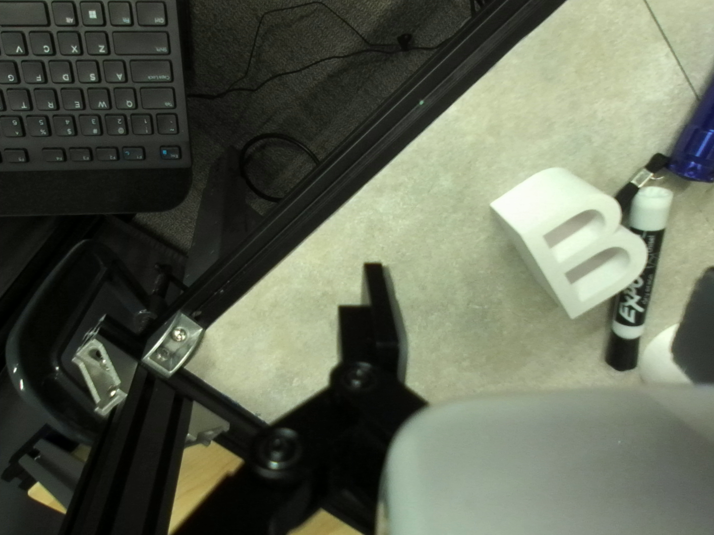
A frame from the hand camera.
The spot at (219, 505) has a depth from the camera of 8.8 cm.
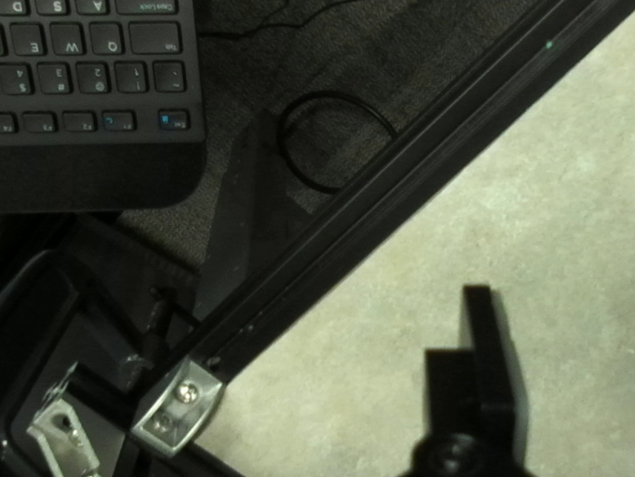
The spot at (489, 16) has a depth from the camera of 107.8 cm.
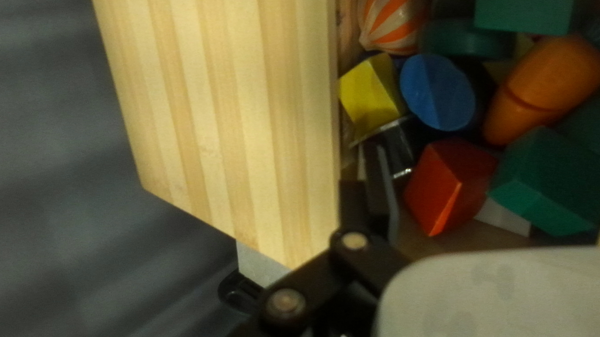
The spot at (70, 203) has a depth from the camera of 53.3 cm.
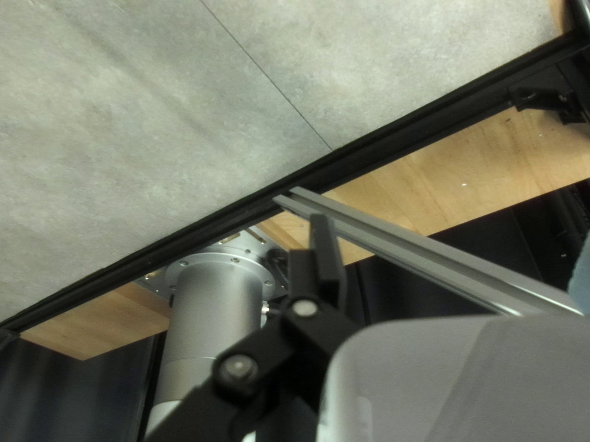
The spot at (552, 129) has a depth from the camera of 33.5 cm.
